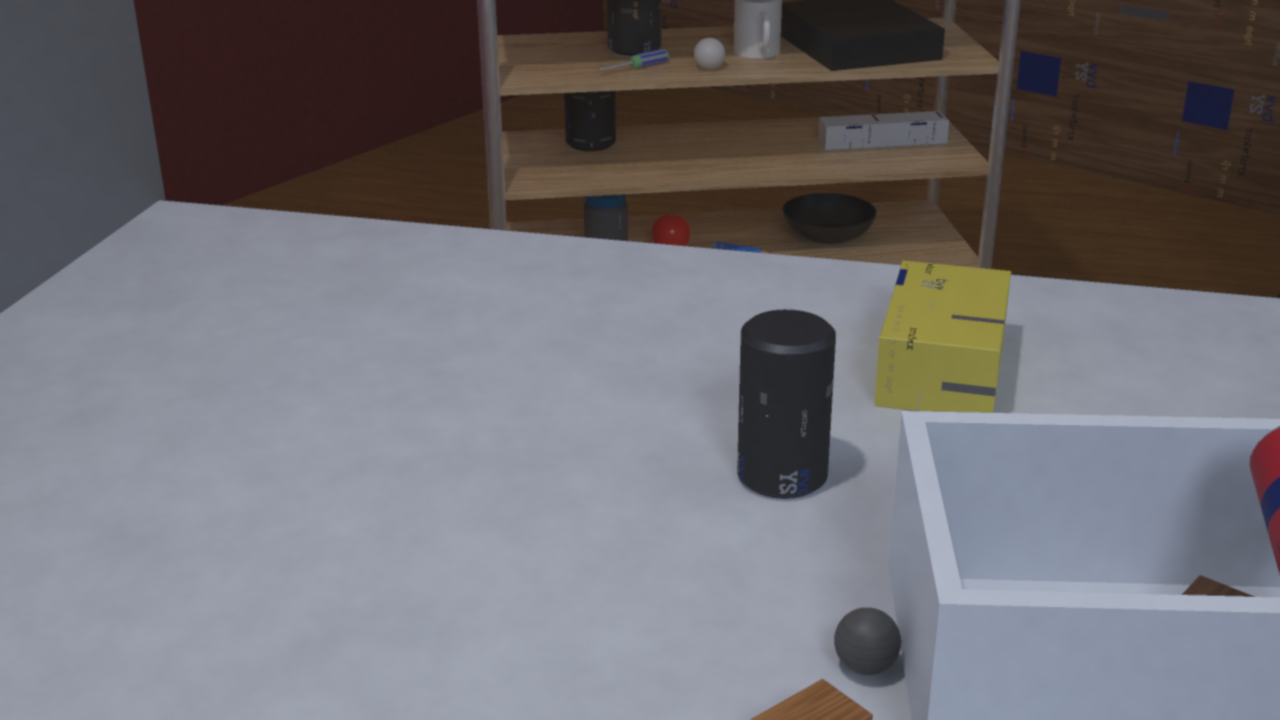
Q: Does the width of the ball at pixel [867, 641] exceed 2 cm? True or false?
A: true
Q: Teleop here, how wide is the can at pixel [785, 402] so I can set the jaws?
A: roughly 6.4 cm
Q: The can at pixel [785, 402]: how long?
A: roughly 13.4 cm
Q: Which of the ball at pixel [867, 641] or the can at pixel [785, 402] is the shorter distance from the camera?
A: the ball
